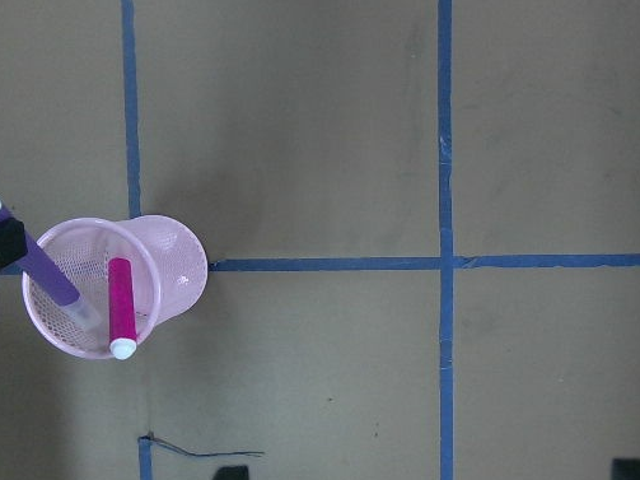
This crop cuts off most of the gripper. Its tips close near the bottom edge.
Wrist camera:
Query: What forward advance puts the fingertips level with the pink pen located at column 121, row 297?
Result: 22.9 centimeters
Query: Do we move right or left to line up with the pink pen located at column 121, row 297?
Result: left
